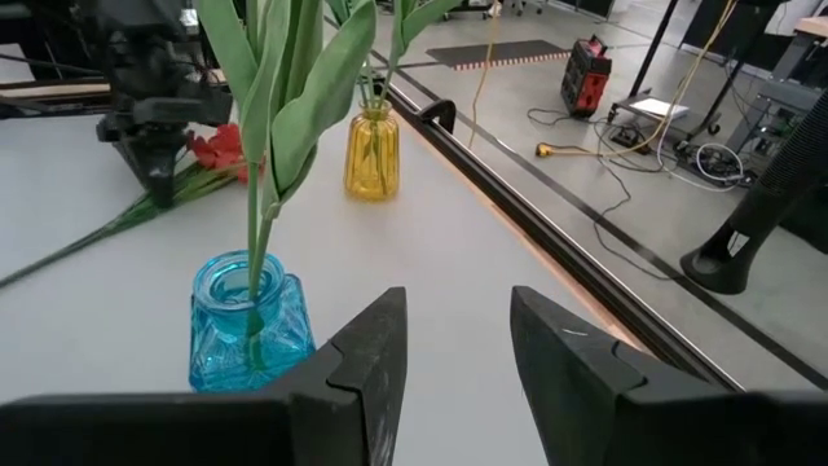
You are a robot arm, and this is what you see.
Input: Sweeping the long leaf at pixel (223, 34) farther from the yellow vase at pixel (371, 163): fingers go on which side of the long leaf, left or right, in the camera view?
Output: right
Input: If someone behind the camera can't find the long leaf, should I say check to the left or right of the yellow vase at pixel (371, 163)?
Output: left
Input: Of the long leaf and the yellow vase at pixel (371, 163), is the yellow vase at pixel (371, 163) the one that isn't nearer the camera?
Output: yes
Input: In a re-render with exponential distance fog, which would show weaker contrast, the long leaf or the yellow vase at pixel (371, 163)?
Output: the yellow vase
